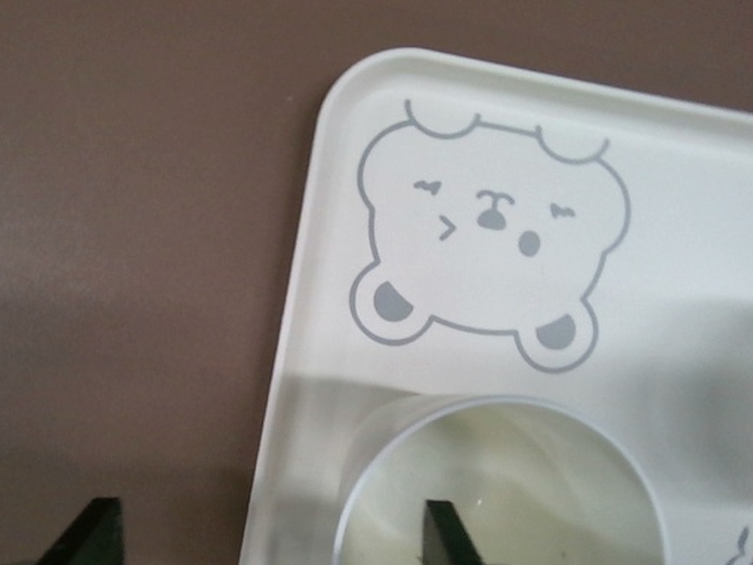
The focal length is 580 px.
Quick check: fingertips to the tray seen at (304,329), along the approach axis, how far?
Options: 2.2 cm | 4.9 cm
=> 4.9 cm
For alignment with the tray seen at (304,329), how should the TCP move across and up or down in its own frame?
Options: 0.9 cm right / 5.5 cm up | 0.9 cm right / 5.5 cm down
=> 0.9 cm right / 5.5 cm up
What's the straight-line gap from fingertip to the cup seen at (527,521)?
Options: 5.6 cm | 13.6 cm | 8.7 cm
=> 8.7 cm
